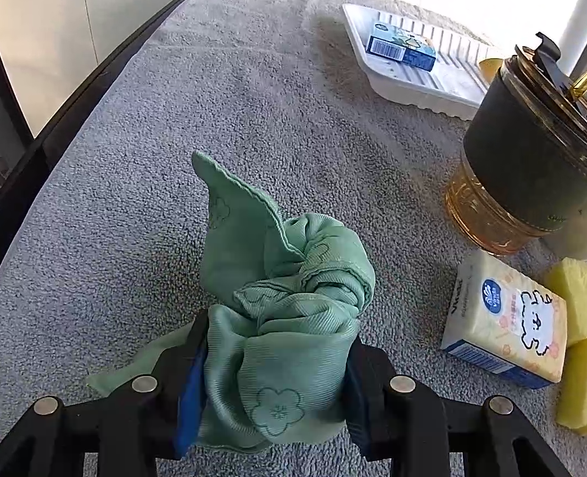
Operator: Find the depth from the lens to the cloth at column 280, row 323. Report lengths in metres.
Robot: Around 0.090 m.
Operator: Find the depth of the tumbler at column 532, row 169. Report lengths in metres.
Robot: Around 0.136 m.
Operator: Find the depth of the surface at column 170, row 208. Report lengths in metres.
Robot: Around 0.175 m.
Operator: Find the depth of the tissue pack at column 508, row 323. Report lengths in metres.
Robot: Around 0.136 m.
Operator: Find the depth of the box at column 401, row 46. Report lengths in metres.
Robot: Around 0.292 m.
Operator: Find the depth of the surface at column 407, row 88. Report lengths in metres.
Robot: Around 0.229 m.
